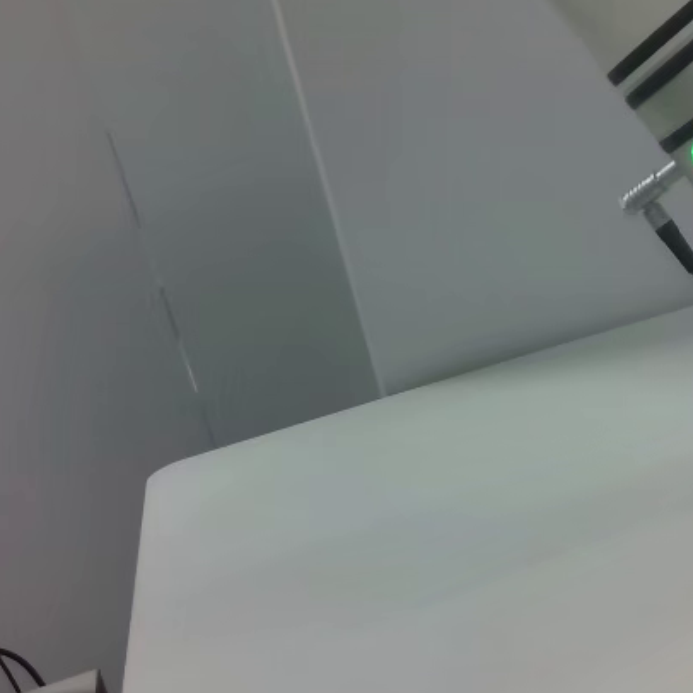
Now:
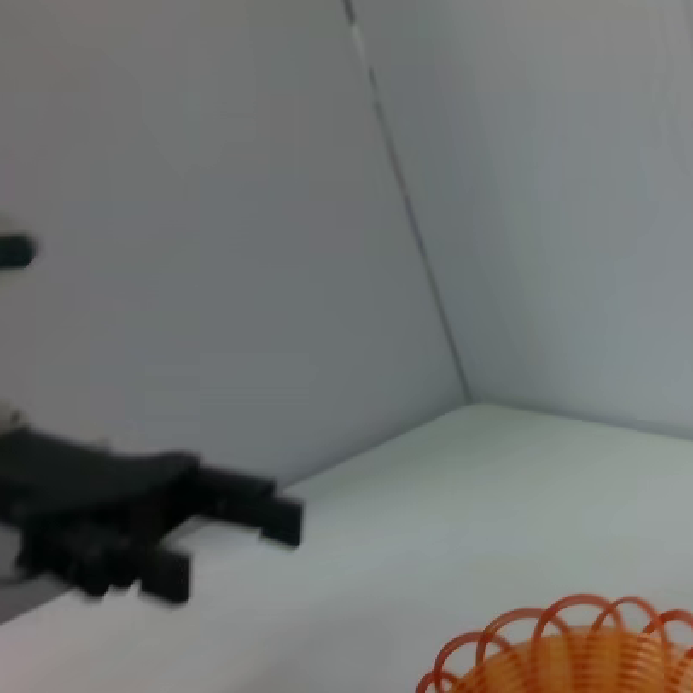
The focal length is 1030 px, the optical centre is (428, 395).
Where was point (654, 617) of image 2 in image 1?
out of view
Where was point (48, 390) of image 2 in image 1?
[381, 200]
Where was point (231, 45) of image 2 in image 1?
out of view
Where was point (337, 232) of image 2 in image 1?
out of view
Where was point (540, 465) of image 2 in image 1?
out of view
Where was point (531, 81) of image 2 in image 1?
out of view
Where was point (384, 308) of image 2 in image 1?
out of view
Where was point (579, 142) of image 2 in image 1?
out of view
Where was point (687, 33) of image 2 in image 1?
out of view
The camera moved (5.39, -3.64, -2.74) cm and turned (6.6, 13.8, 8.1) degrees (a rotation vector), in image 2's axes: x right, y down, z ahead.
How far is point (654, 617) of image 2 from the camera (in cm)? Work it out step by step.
In image 1: out of view, so can't triangulate
Depth ≈ 43.6 cm
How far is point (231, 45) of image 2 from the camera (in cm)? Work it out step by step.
In image 1: out of view, so can't triangulate
Depth ≈ 86.3 cm
